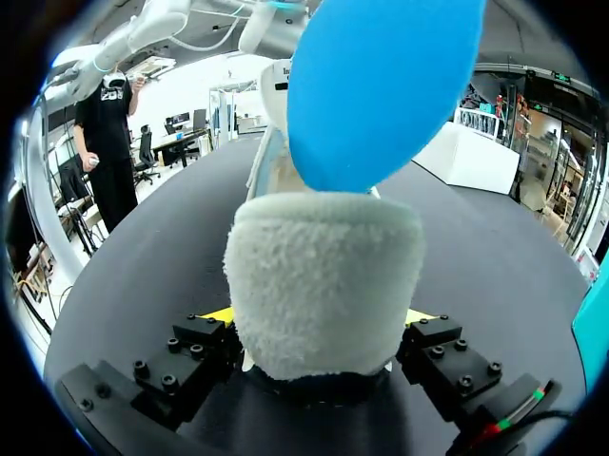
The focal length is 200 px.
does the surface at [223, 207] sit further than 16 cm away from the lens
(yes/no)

yes

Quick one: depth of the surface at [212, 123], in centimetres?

Looks like 161.5 cm.

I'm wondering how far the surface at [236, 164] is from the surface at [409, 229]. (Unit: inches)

Roughly 19.2 in.

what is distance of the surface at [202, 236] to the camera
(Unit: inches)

It's about 8.3 in away.

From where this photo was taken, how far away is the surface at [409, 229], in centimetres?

5.4 cm, roughly.

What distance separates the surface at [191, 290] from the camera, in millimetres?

Roughly 147 mm.

